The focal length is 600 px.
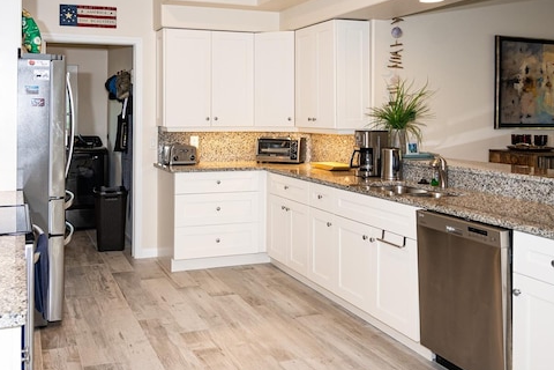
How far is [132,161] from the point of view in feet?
19.3

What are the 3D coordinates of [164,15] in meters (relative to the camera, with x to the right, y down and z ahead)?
(-1.00, -1.50, 5.32)

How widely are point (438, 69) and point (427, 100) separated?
27cm

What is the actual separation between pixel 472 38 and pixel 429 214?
2.89m

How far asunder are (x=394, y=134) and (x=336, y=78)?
66 cm

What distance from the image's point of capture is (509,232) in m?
2.73

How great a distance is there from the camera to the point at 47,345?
3477mm

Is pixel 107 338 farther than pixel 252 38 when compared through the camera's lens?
No

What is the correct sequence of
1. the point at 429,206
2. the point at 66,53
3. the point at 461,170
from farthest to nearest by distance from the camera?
the point at 66,53, the point at 461,170, the point at 429,206

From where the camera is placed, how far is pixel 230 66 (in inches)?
218

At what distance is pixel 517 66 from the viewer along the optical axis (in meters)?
5.87

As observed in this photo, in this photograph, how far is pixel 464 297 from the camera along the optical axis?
2.99 meters

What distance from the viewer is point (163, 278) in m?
5.03

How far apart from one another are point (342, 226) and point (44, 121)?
207 cm

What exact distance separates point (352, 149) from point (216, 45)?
1.55 metres

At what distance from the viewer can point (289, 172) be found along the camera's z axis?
5014mm

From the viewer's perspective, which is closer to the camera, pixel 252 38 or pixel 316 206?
pixel 316 206

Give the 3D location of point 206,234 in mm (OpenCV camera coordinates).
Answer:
(-621, 428, 5253)

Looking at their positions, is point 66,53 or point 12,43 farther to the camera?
point 66,53

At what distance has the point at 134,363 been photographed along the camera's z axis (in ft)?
10.7

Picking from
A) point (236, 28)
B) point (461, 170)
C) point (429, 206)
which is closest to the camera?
point (429, 206)

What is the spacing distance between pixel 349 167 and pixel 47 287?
257cm

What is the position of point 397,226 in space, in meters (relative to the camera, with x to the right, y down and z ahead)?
(0.69, 0.24, 3.52)
